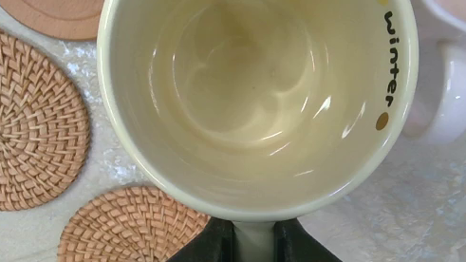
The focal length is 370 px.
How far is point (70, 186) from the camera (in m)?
0.216
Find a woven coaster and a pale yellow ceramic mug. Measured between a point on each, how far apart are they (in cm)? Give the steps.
Woven coaster: pixel (18, 120), depth ≈ 19.7 cm
Pale yellow ceramic mug: pixel (318, 92), depth ≈ 14.9 cm
Offset in the image plane ≈ 15.2 cm
Depth offset = 19.7 - 14.9 = 4.8 cm
Distance = √(offset in the image plane² + depth offset²) = √(15.2² + 4.8²) = 15.9 cm
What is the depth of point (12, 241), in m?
0.223
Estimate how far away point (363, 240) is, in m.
0.248
